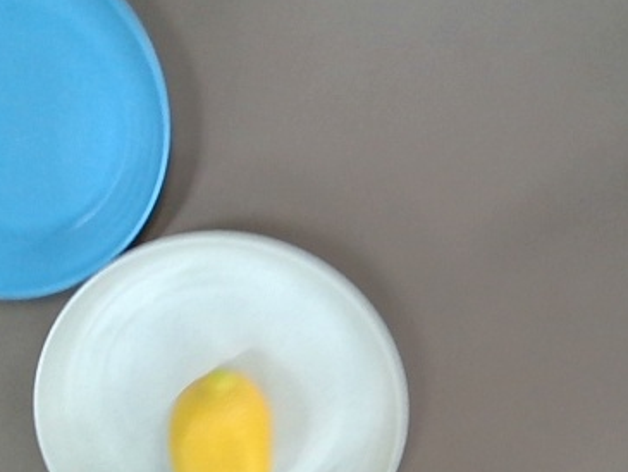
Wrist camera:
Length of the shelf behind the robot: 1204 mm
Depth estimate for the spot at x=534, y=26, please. 39.0cm
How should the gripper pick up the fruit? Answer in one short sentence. Close the fingers gently around its sides and lift it straight up without squeezing hard.
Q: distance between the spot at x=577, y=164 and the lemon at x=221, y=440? 26.6cm
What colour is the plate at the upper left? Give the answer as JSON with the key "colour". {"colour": "blue"}
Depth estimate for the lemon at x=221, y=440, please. 36.6cm
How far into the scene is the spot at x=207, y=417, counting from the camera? 36.9cm
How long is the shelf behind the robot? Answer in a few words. 1204 mm
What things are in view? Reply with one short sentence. A yellow lemon on a white plate and a blue plate are on a grey-brown surface.
